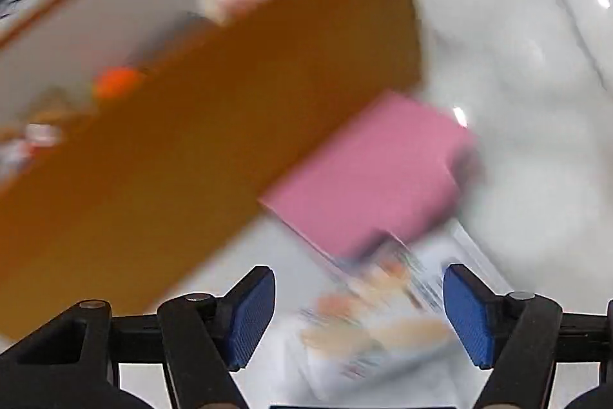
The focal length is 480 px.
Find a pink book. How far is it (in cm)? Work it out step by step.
Location: (373, 175)
Edges: (310, 243), (456, 122)
Span in the image = √((456 - 310)² + (243 - 122)²) = 190 px
Physical span ≈ 9.6 cm
Depth = focal length · physical span / span in the image = 480 · 9.6 / 190 = 24.3 cm
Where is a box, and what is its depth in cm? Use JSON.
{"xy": [180, 143], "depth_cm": 20.4}
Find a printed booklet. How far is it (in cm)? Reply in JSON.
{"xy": [392, 323], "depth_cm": 19.1}
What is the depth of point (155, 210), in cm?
20.9
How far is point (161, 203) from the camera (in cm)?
21.0
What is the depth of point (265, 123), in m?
0.234
